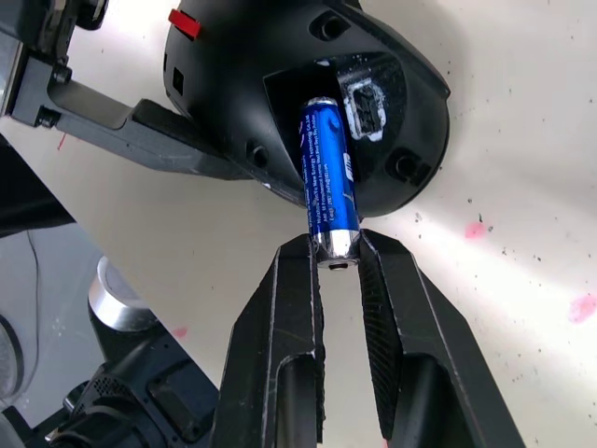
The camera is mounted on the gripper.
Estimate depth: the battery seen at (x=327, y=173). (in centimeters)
approx. 10 centimeters
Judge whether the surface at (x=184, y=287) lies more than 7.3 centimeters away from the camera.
yes
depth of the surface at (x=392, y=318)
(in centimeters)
approx. 6 centimeters
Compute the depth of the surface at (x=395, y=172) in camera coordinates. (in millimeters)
approx. 105 millimeters
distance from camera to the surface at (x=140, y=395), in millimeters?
approx. 273 millimeters
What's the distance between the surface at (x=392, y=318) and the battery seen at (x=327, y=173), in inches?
approx. 2 inches
